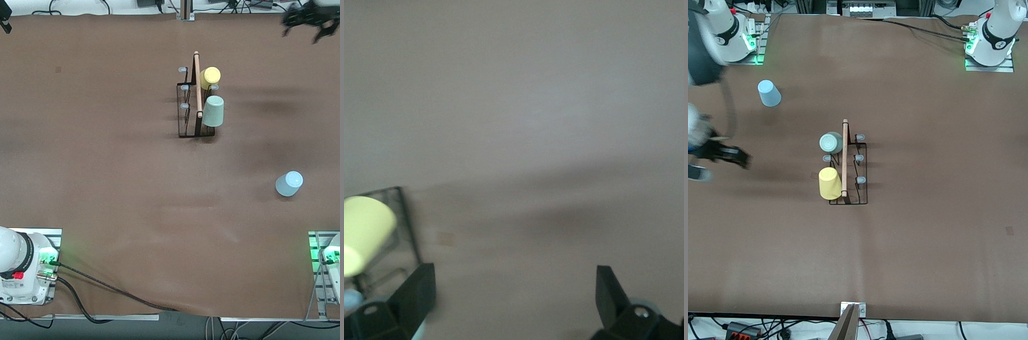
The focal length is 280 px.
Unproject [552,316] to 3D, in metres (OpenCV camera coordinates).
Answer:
(0.065, 0.251, 0.463)

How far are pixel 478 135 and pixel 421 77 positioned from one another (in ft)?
0.44

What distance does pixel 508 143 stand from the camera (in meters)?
0.44

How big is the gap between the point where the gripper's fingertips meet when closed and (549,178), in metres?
0.28

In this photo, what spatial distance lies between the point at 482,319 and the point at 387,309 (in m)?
0.43

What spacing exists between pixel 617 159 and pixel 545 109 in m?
0.14

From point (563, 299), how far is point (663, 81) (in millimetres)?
384

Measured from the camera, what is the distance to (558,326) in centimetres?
46.2

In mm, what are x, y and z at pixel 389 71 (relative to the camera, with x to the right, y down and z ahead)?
(-204, -163, 468)

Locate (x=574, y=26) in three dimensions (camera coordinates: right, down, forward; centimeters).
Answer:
(9.2, -21.8, 40.6)

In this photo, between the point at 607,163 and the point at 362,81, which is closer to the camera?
the point at 607,163

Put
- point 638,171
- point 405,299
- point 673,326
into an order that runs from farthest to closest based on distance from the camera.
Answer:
1. point 638,171
2. point 405,299
3. point 673,326

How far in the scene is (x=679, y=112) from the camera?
0.39 metres

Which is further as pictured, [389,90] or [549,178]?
[389,90]

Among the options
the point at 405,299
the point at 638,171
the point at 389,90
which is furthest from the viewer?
the point at 389,90

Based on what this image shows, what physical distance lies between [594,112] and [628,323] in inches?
14.15

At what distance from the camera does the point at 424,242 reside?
19.31 inches

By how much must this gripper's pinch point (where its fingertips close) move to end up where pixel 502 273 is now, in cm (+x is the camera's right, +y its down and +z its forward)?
(-2.2, 11.7, 30.7)

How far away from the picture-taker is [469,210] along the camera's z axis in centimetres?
46.9

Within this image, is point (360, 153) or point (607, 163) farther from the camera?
point (360, 153)

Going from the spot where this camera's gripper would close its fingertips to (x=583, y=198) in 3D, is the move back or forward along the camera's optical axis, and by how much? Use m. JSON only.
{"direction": "forward", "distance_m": 0.267}

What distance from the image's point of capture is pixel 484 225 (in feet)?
1.53

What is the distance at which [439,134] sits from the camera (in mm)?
464

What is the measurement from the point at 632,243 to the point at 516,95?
0.988 ft

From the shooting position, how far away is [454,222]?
47.6cm

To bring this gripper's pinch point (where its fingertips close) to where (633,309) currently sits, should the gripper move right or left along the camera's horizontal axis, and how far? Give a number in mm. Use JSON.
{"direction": "right", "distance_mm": 43}

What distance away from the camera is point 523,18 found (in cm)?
41.9
